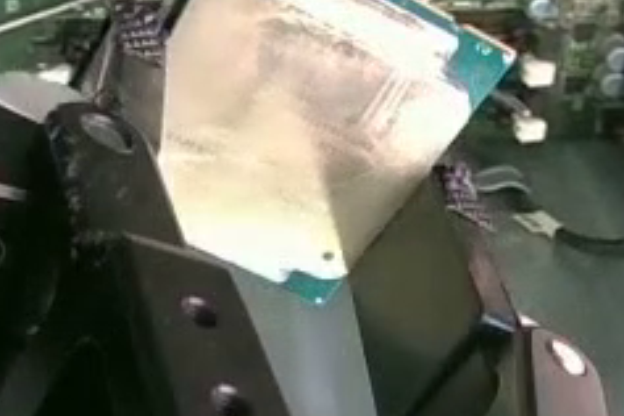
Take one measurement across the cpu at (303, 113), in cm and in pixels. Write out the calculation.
Physical span ≈ 4.3 cm
Edges: (165, 16), (412, 190)
Apparent span = √((412 - 165)² + (190 - 16)²) = 302 px
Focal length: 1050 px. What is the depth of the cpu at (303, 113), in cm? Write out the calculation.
Distance from the camera = focal length · physical span / apparent span = 1050 · 4.3 / 302 = 15.0 cm
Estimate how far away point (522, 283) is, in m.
0.297
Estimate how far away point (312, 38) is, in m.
0.138
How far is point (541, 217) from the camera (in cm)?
31.5
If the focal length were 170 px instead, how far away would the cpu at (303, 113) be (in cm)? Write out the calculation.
Distance from the camera = focal length · physical span / apparent span = 170 · 4.3 / 302 = 2.4 cm
